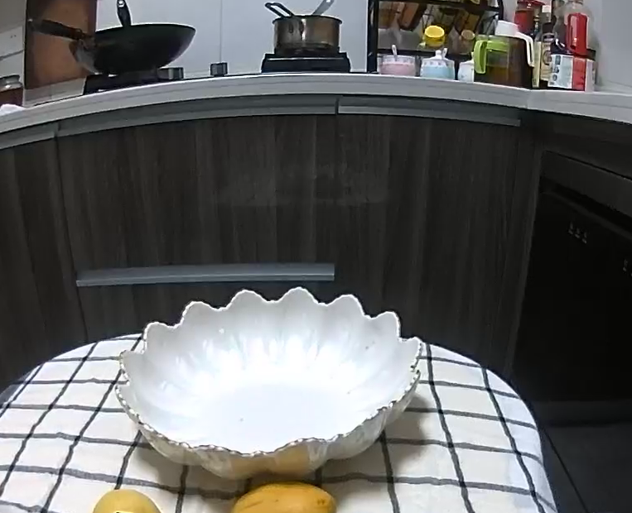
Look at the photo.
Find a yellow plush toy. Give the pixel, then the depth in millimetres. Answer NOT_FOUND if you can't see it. NOT_FOUND
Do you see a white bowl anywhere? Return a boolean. True
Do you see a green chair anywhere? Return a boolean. False
